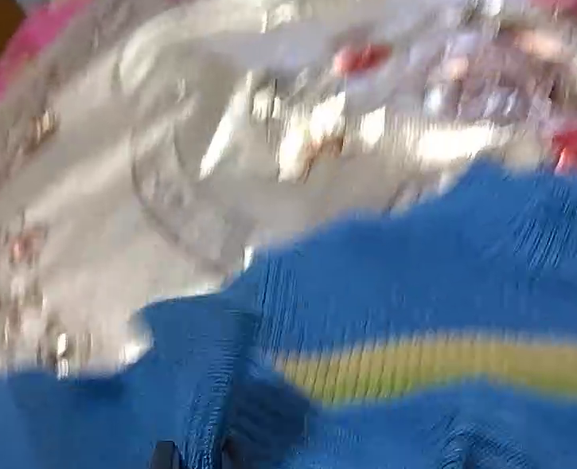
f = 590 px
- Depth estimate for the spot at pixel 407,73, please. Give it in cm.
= 31.8
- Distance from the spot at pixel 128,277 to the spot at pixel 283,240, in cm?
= 8.9
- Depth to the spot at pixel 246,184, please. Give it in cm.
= 30.9
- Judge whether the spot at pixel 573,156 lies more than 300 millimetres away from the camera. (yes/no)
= no
